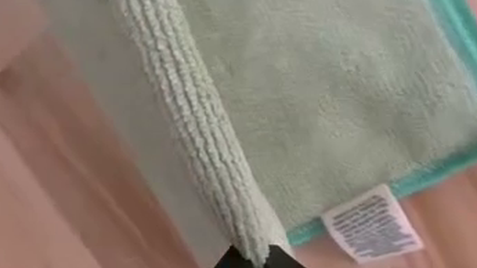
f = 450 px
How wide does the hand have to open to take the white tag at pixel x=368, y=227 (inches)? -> It's about 1.0 in across.
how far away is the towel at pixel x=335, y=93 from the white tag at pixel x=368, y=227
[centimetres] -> Just about 5.1 cm.
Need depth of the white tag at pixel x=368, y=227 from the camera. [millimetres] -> The white tag at pixel x=368, y=227 sits about 167 mm away.
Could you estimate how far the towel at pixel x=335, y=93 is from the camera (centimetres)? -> I'd say 16.2 cm.
